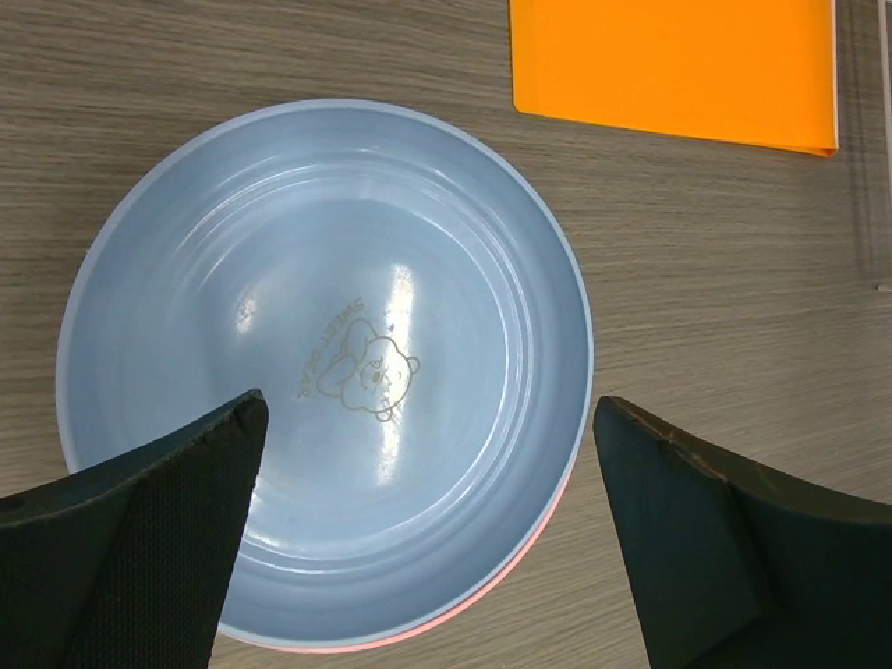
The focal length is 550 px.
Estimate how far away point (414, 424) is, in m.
0.235
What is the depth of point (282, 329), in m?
0.217
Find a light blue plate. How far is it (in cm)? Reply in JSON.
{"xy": [339, 257], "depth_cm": 21.8}
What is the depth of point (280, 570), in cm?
21.0
